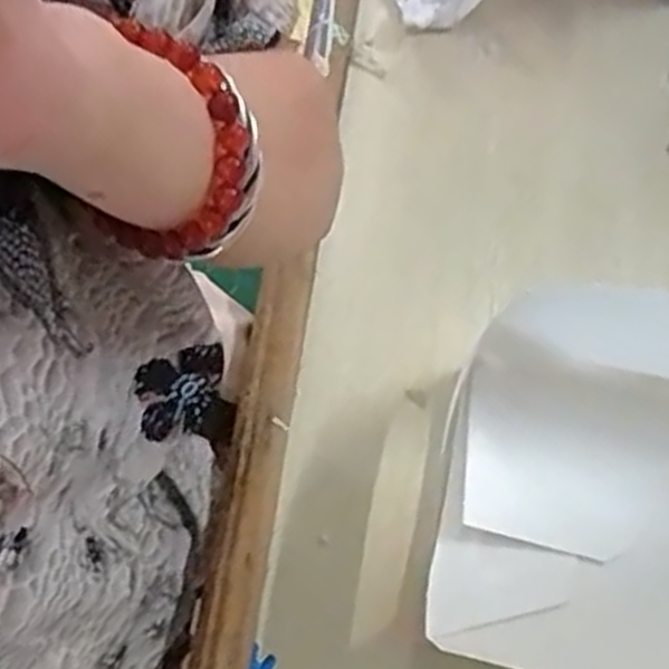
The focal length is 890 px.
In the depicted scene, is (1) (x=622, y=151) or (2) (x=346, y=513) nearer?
(2) (x=346, y=513)

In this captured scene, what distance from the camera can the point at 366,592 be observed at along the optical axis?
445mm

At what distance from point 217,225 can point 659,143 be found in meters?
0.389

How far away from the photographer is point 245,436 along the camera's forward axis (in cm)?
46.5

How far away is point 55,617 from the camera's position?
0.308 m

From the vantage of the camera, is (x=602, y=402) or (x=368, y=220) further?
(x=368, y=220)

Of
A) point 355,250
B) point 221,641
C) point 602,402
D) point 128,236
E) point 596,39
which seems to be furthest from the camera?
point 596,39

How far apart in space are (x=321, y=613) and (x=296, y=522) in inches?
1.86

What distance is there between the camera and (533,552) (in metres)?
0.440

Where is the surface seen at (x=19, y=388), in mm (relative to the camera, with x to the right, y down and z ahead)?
(-92, 16, 267)

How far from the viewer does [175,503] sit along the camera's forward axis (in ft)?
1.496

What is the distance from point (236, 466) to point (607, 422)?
0.198m

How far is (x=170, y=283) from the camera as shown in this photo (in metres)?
0.348

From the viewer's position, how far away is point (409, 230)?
1.735ft

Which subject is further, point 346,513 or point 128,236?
point 346,513

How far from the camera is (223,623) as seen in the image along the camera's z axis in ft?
1.408

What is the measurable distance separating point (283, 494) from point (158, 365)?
0.354 ft

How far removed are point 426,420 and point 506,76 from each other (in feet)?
0.791

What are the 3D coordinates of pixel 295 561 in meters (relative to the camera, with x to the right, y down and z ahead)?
(-0.020, 0.115, 0.449)

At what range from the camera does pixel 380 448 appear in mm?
473

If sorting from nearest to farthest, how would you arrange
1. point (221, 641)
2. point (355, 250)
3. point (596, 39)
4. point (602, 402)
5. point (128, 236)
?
point (128, 236) → point (221, 641) → point (602, 402) → point (355, 250) → point (596, 39)

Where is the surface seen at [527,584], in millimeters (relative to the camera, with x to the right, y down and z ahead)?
(97, 126, 437)

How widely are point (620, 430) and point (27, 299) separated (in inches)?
12.44
